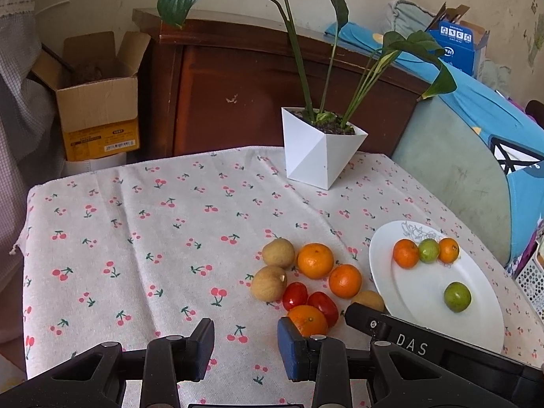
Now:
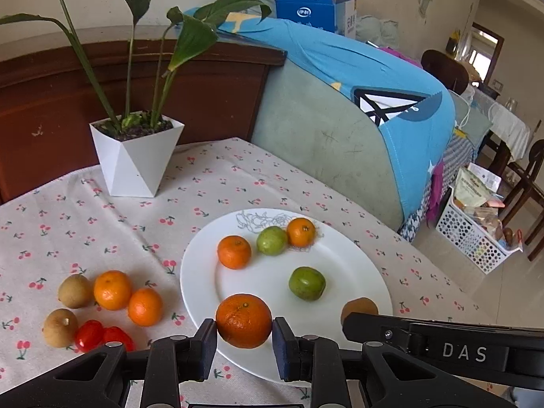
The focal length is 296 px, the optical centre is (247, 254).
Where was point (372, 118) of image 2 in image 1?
[503, 166]
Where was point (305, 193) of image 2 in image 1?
[442, 219]
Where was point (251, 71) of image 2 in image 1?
[407, 98]
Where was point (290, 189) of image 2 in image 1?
[431, 212]
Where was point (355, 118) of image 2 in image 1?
[488, 163]
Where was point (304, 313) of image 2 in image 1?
[449, 316]
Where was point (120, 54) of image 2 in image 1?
[321, 54]
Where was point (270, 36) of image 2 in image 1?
[422, 69]
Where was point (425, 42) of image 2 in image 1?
[530, 91]
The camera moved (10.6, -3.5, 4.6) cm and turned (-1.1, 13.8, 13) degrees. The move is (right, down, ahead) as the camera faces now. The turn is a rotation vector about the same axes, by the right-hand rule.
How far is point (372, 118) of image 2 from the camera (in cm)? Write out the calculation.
Match in image 1: (503, 166)
Lens distortion: too large to triangulate
Estimated depth ≈ 37.6 cm
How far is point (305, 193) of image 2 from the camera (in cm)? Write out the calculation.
Match in image 1: (442, 219)
Lens distortion: too large to triangulate
Estimated depth ≈ 41.0 cm
